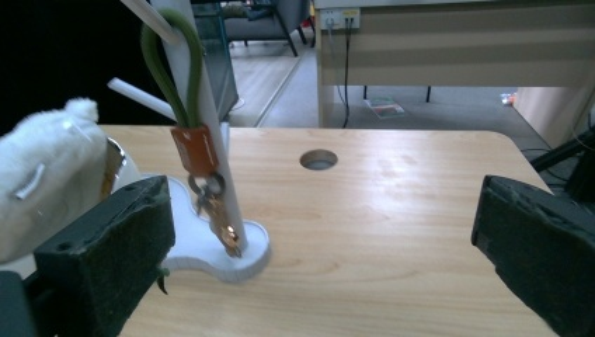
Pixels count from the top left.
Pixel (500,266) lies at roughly 77 mm from the camera.
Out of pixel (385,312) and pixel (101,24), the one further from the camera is pixel (101,24).
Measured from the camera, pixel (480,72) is 1333 mm away.
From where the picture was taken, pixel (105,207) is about 70 mm away.
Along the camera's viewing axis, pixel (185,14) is 164 mm out.
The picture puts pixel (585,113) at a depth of 1317 mm.
